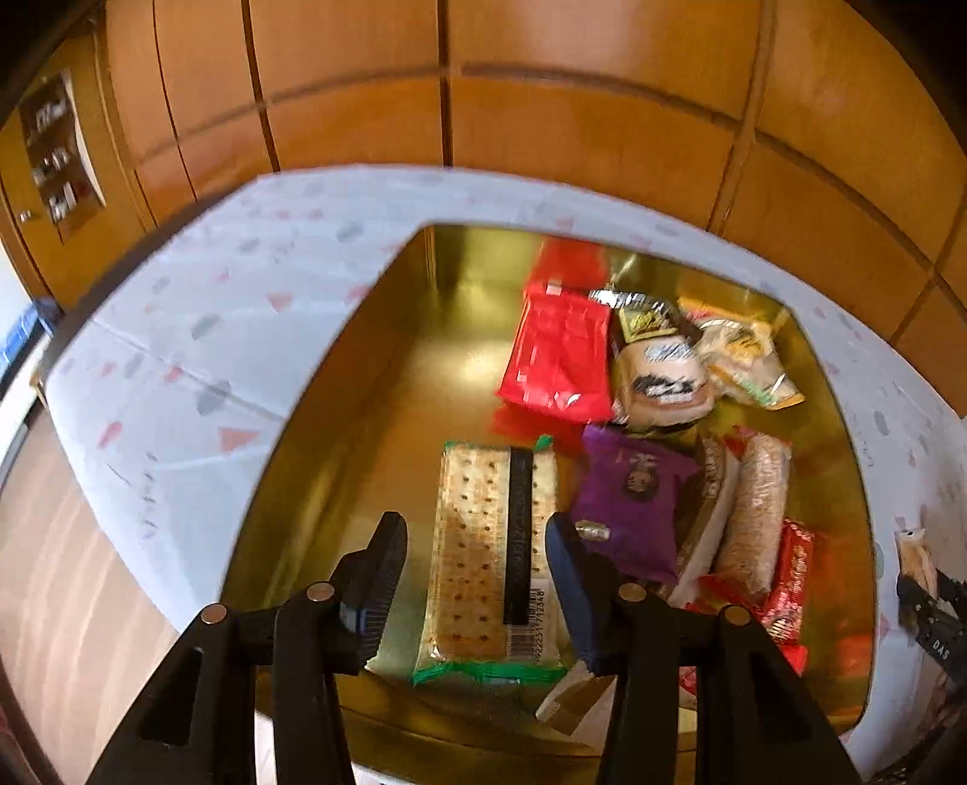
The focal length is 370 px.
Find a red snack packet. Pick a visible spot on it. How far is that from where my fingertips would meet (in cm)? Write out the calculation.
Where the fingertips would meet: at (475, 518), depth ≈ 13.1 cm
Red snack packet: at (555, 374), depth ≈ 18.8 cm
Ahead = object depth − fingertip depth = 18.8 − 13.1 = 5.7 cm
Right of the fingertips ≈ 4.1 cm
Down from the fingertips ≈ -5.9 cm
Distance = √(ahead² + right² + down²) = √(5.7² + 4.1² + (-5.9)²) = 9.2 cm
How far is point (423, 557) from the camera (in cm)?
15.9
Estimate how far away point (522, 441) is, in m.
0.193
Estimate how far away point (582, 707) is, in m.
0.111
